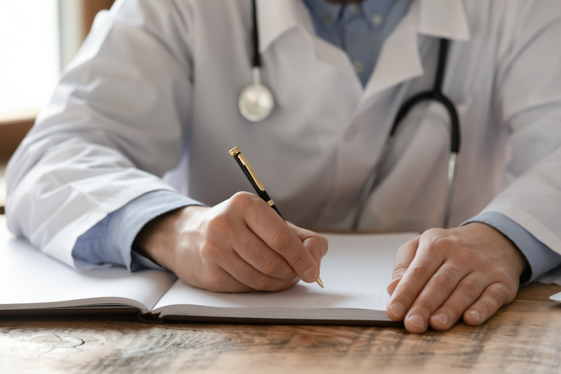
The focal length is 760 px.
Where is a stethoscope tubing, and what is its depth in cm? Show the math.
Position in the image: (394, 131)
Edge pixels: (357, 229), (447, 40)
Apparent size = √((447 − 357)² + (229 − 40)²) = 209 px
True size ≈ 23.8 cm
Distance = focal length × true size ÷ apparent size = 760 × 23.8 ÷ 209 = 86.5 cm
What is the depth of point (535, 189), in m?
0.68
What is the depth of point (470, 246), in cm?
59.7
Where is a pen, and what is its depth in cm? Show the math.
Position in the image: (257, 184)
Edge pixels: (233, 148), (322, 287)
Apparent size = √((322 − 233)² + (287 − 148)²) = 165 px
True size ≈ 12.8 cm
Distance = focal length × true size ÷ apparent size = 760 × 12.8 ÷ 165 = 59.0 cm
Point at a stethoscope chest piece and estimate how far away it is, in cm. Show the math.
Position in the image: (256, 100)
Edge pixels: (255, 121), (257, 67)
Apparent size = √((257 − 255)² + (121 − 67)²) = 54 px
True size ≈ 6.2 cm
Distance = focal length × true size ÷ apparent size = 760 × 6.2 ÷ 54 = 87.3 cm
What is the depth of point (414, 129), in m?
0.88
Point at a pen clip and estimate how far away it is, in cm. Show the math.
Position in the image: (247, 167)
Edge pixels: (233, 148), (264, 191)
Apparent size = √((264 − 233)² + (191 − 148)²) = 53 px
True size ≈ 4.1 cm
Distance = focal length × true size ÷ apparent size = 760 × 4.1 ÷ 53 = 58.8 cm
